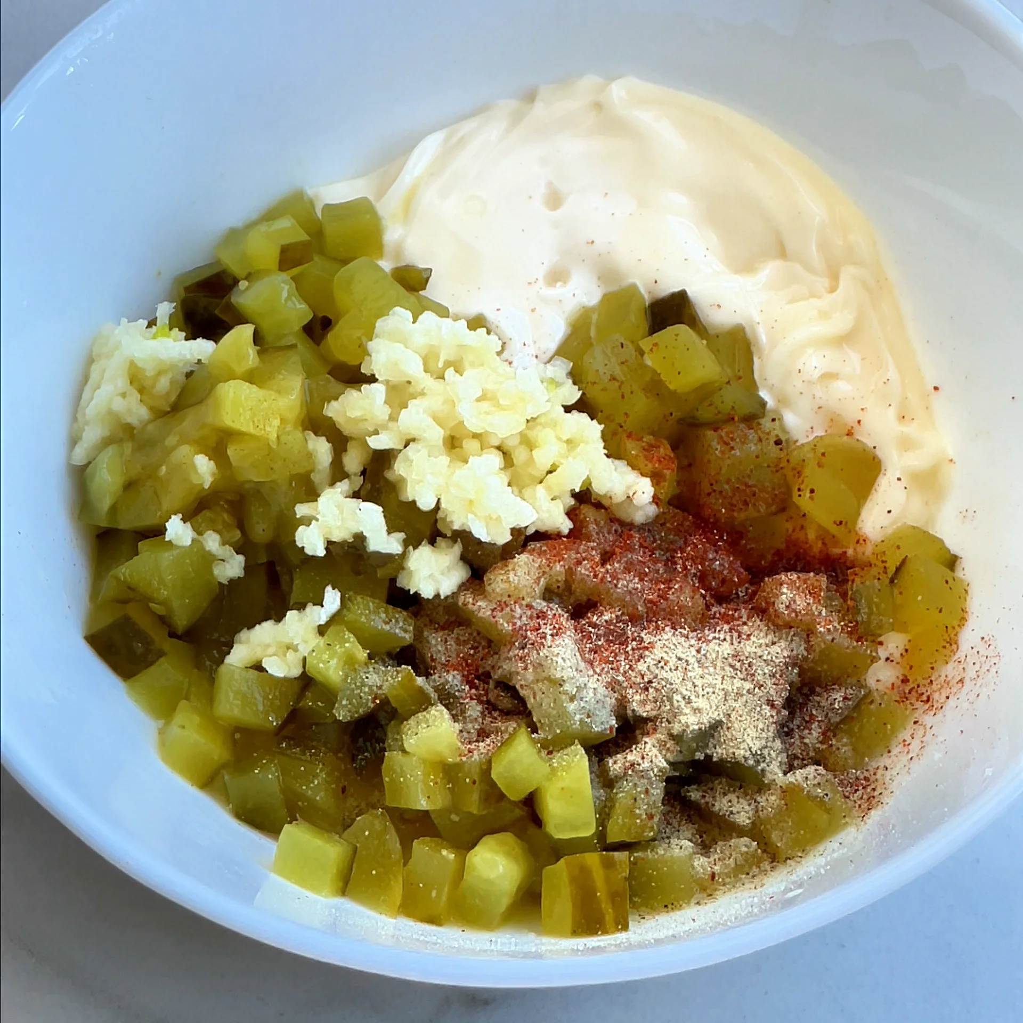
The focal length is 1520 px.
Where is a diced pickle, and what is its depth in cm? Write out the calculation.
Location: (833, 481)
Endpoints: (826, 434), (843, 540)
Apparent size = √((843 − 826)² + (540 − 434)²) = 107 px
True size ≈ 1.4 cm
Depth = focal length × true size / apparent size = 1520 × 1.4 / 107 = 19.9 cm
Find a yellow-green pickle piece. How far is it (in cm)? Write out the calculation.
Location: (375, 863)
Endpoints: (371, 810), (383, 915)
Apparent size = √((383 − 371)² + (915 − 810)²) = 106 px
True size ≈ 1.2 cm
Depth = focal length × true size / apparent size = 1520 × 1.2 / 106 = 17.2 cm
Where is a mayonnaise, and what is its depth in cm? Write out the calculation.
Location: (666, 235)
Endpoints: (425, 138), (927, 389)
Apparent size = √((927 − 425)² + (389 − 138)²) = 561 px
True size ≈ 7.8 cm
Depth = focal length × true size / apparent size = 1520 × 7.8 / 561 = 21.1 cm
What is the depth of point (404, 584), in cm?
19.2
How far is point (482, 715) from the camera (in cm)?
18.7
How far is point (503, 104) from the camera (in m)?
0.217
